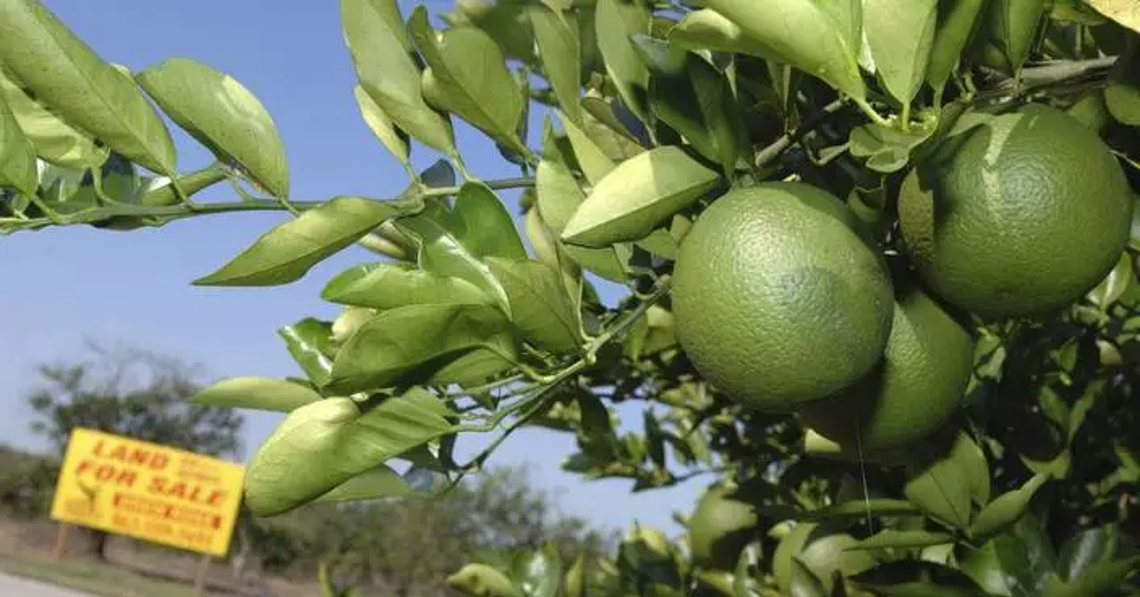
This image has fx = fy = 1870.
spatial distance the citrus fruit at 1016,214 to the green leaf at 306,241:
231 millimetres
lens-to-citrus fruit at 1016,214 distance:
598 millimetres
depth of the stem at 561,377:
634 millimetres
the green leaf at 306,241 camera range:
622 millimetres
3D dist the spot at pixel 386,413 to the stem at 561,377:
60 millimetres
